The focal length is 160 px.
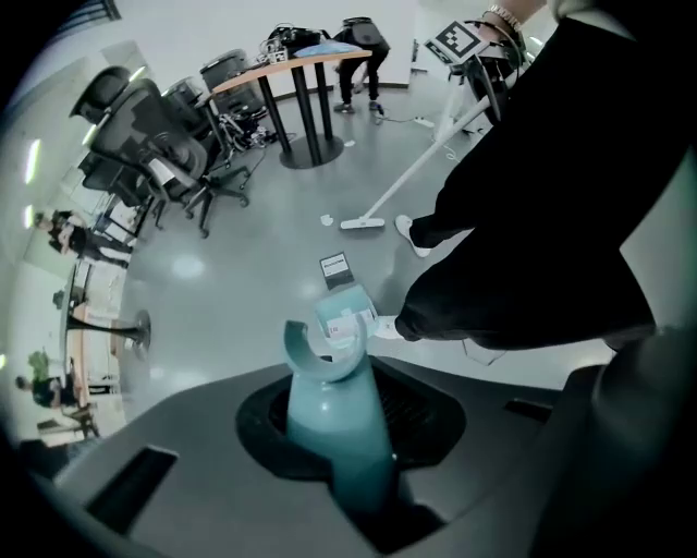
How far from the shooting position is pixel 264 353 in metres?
0.774

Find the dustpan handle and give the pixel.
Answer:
[333, 403]

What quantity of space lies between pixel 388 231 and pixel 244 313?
96.7 centimetres

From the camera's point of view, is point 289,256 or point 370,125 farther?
point 370,125

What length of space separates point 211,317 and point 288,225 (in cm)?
77.2

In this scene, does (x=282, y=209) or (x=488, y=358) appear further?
(x=282, y=209)

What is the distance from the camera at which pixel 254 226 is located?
1021 millimetres

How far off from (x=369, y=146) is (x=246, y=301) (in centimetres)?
154.9

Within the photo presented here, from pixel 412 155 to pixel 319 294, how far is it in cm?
136.1

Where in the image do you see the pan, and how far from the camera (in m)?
(346, 317), 0.743 m

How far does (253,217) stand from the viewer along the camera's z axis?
3.435 ft

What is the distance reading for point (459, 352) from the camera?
0.712 m

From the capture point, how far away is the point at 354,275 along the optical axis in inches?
34.46

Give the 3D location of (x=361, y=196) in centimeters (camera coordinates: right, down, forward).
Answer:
(8.1, -54.0, 103.4)

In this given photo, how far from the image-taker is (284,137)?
1.132 meters

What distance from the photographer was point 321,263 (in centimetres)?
90.6

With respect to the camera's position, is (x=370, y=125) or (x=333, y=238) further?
(x=370, y=125)

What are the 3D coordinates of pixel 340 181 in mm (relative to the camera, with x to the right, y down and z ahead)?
(-62, -695, 1091)

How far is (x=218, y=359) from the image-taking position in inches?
30.20
